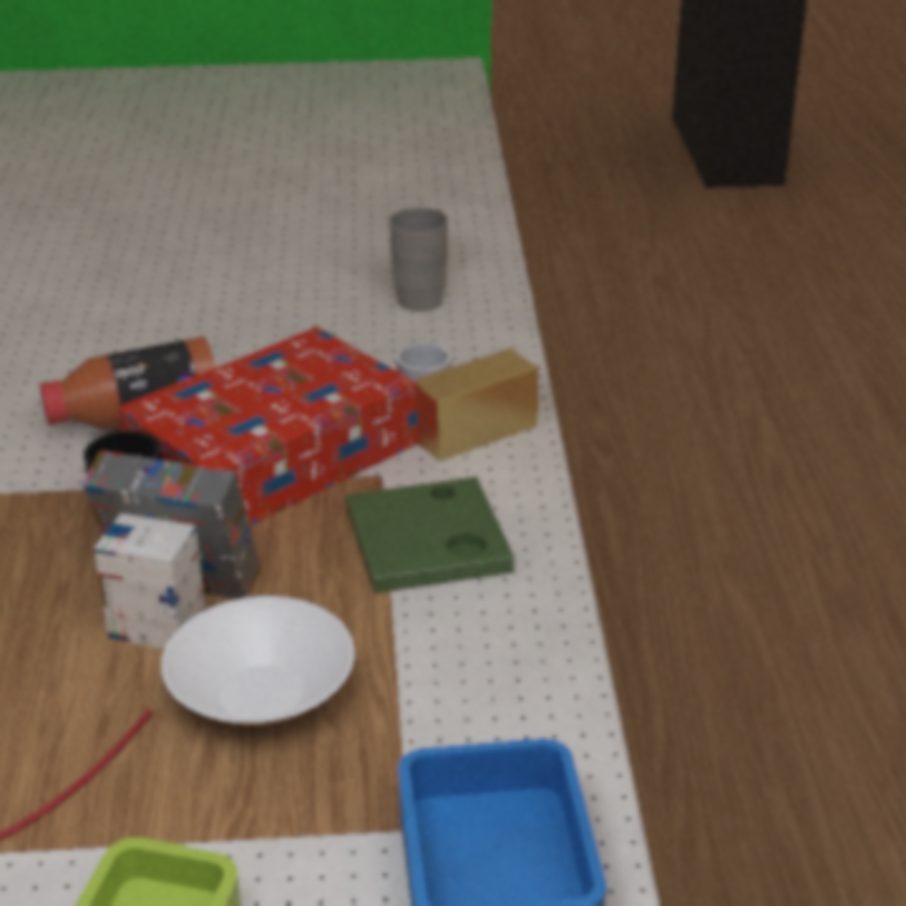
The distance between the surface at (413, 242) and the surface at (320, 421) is 25.5 cm.
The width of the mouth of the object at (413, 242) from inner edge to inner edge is 4.4 cm.
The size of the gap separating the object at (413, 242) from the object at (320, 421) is 13.3 cm.
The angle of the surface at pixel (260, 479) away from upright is 0 deg.
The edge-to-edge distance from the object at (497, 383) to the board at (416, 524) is 4.0 cm.
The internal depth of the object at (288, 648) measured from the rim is 2.6 cm.
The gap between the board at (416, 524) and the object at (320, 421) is 2.6 cm.
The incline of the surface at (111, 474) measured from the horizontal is 16 deg.
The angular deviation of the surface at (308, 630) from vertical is 45 deg.
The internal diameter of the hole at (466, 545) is 2.5 cm.
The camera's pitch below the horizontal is 33 deg.
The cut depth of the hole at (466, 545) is 0.7 cm.
